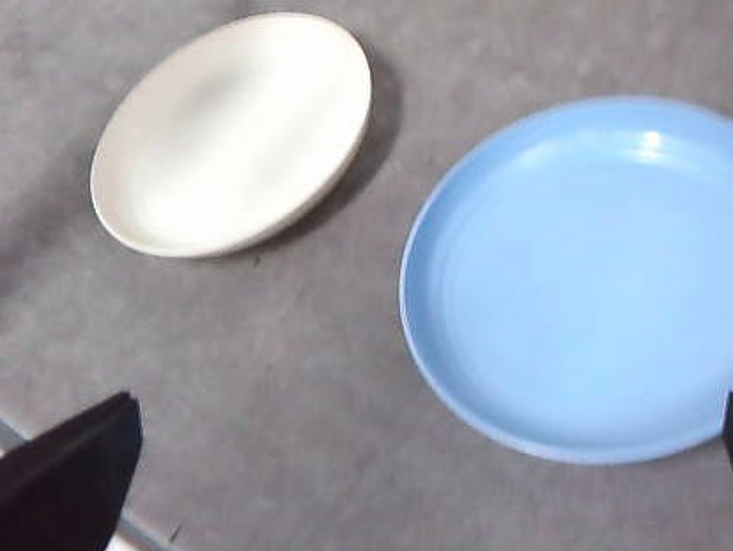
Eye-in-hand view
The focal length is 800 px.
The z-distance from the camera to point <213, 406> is 449 mm.
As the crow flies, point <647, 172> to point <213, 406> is 265 mm.
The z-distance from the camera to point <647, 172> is 407 mm.
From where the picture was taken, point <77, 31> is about 699 mm away.
